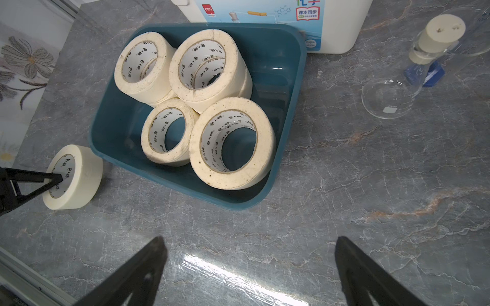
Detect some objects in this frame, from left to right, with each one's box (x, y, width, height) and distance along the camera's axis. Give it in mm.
1. blue plastic object: [89, 23, 217, 187], 286 mm
2. white plastic box: [172, 0, 200, 54], 232 mm
3. glass flask: [362, 15, 103, 104], 235 mm

